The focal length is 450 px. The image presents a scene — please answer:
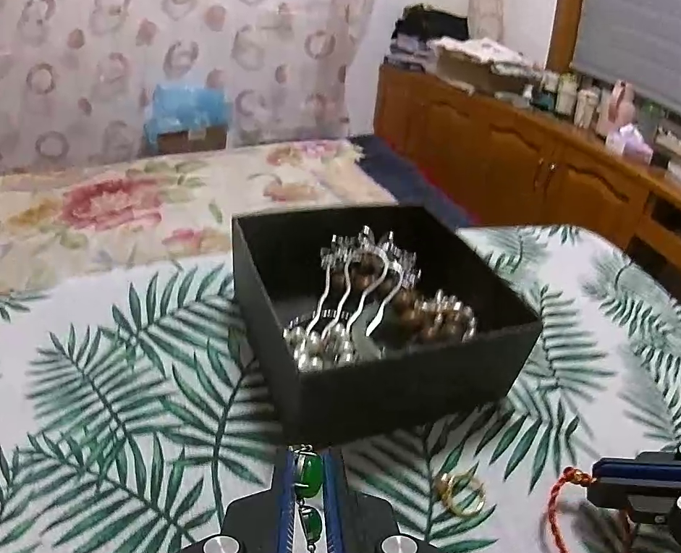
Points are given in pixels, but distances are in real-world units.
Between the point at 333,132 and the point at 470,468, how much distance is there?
2162 millimetres

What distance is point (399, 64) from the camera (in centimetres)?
207.5

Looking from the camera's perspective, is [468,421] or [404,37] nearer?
[468,421]

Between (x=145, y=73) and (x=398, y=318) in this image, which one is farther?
(x=145, y=73)

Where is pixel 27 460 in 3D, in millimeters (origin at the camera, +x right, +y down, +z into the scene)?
(-148, 82, 159)

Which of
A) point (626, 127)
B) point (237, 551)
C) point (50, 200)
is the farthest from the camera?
point (626, 127)

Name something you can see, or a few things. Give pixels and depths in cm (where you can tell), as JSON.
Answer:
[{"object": "leaf-print cloth", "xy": [57, 437], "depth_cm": 17.3}, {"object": "green-stone chain", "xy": [308, 489]}]

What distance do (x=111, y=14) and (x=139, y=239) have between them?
4.359 feet

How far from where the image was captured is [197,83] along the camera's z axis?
5.988ft

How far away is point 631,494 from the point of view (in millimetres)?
149

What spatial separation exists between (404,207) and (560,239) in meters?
0.222

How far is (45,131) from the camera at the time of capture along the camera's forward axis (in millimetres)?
1571

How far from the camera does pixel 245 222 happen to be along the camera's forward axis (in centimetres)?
25.0

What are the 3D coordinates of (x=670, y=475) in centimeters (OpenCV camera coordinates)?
(15.2, 8.0, 14.5)

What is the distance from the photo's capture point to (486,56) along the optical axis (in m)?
1.536

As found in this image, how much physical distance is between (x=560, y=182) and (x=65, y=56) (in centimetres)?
196.2

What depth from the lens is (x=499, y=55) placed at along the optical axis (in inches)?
62.77

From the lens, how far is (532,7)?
5.510 feet
